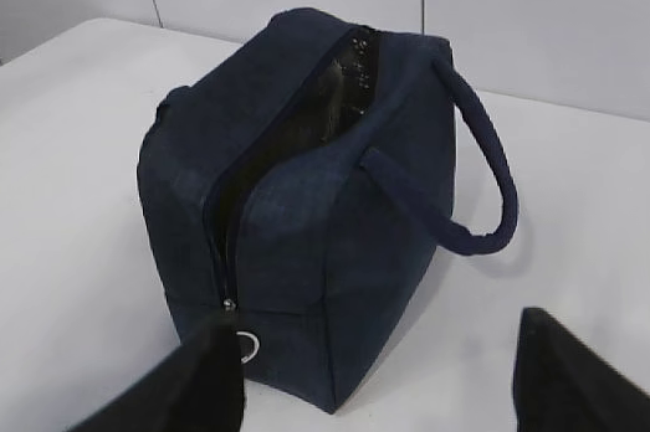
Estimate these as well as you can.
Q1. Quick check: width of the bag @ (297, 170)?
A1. Close to 242 millimeters.

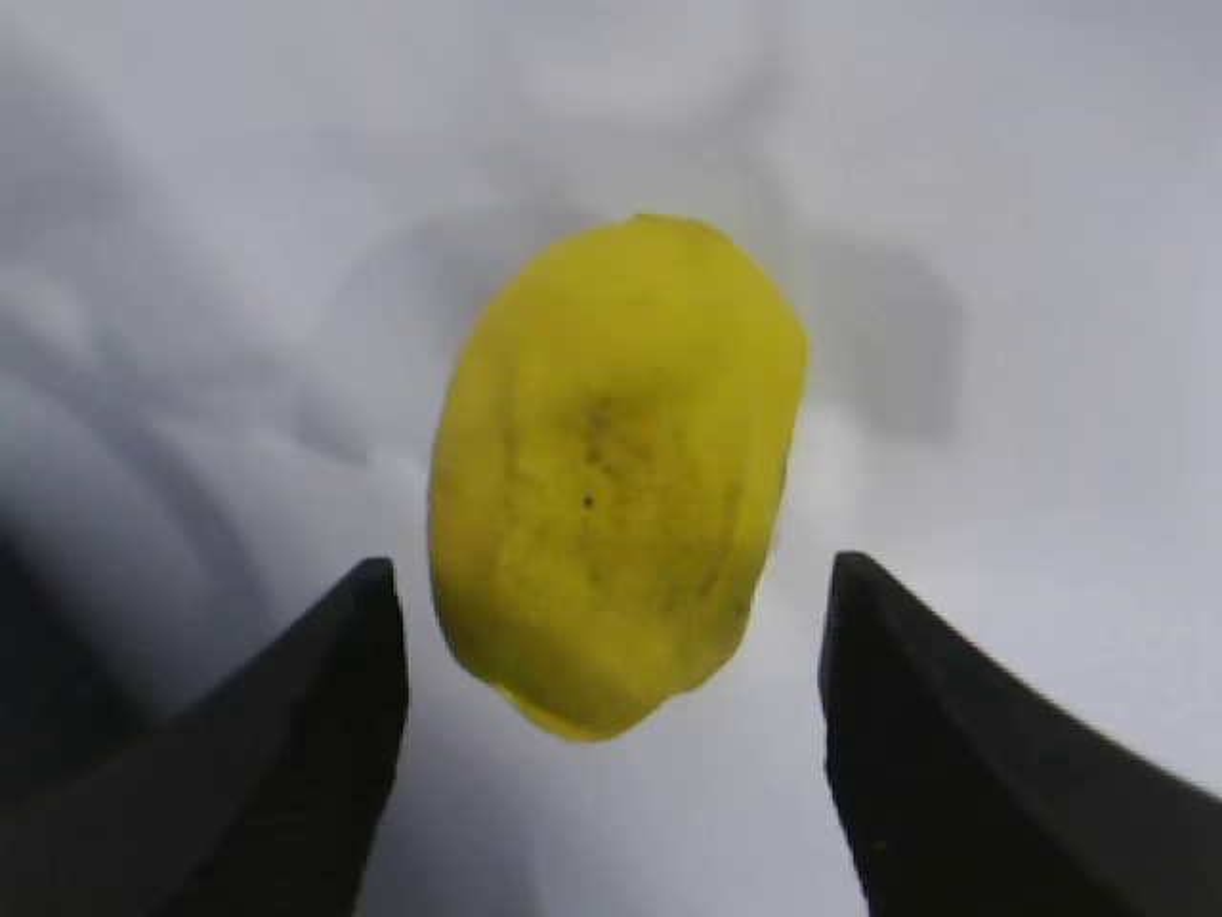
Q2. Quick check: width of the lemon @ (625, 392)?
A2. Close to 41 millimeters.

